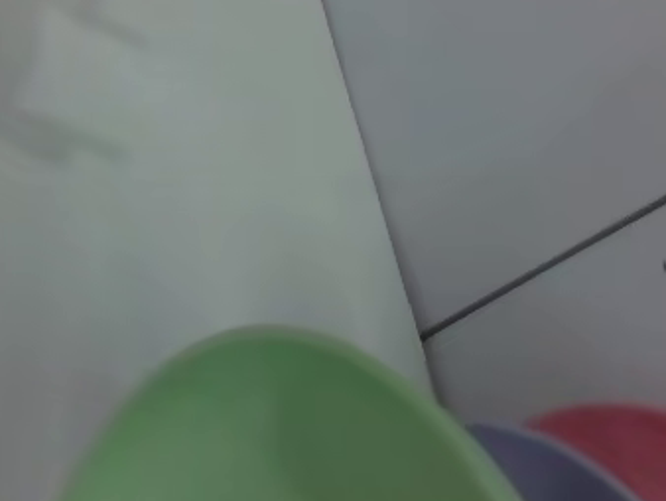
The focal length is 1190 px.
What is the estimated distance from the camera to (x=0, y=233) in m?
0.460

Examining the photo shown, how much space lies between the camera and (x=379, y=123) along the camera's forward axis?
611 millimetres

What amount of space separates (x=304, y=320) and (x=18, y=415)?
0.493 ft

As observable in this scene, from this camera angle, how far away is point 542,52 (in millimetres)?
529

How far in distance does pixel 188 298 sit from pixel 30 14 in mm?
143

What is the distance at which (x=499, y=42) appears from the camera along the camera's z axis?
54.8 centimetres

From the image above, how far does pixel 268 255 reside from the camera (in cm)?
54.4

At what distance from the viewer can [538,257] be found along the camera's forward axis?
1.737 ft

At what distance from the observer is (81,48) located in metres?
0.528

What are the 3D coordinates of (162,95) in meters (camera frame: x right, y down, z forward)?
(-0.079, -0.071, 0.546)

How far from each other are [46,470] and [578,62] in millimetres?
275

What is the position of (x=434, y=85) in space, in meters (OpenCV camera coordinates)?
(0.050, -0.080, 0.580)

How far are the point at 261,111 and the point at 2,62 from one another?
0.135 meters

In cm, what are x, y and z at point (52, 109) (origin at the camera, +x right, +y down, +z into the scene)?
(-11.9, -6.0, 50.2)

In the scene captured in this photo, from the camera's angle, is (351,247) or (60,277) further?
(351,247)

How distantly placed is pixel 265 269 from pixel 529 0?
0.555ft

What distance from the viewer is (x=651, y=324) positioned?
1.590 ft

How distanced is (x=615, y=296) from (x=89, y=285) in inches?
8.47

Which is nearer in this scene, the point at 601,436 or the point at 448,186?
the point at 601,436

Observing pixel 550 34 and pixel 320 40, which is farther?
pixel 320 40

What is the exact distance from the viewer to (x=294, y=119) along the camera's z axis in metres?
0.594
